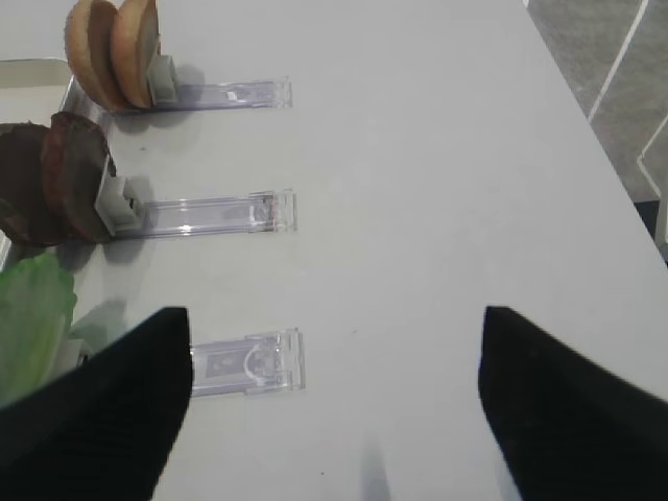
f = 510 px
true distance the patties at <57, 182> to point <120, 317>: 9.9 cm
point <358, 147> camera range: 45.5 cm
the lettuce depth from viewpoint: 27.5 cm
